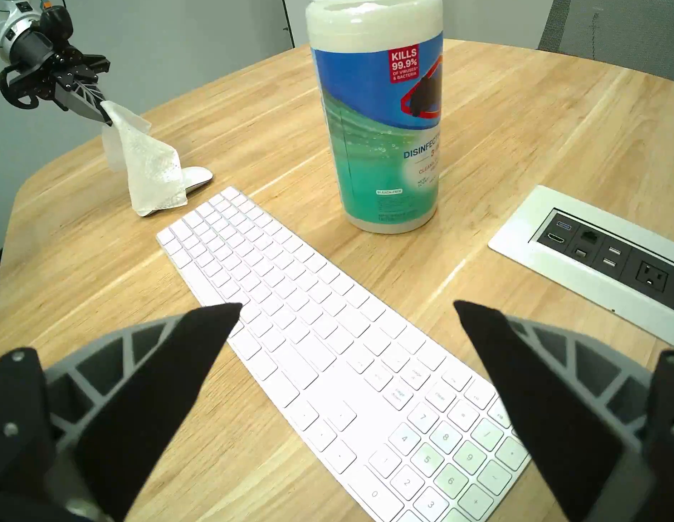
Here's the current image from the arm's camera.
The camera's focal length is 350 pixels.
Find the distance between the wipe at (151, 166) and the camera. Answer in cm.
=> It's 41.8 centimetres away.
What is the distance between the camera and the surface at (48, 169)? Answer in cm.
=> 61.9 centimetres.
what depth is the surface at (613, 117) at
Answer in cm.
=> Estimated at 44.0 centimetres.
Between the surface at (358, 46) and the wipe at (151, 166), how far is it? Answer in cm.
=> About 32.2 centimetres, straight-line.
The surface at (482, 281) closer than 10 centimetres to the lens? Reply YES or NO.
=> NO
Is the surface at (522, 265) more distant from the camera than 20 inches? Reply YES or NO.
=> NO
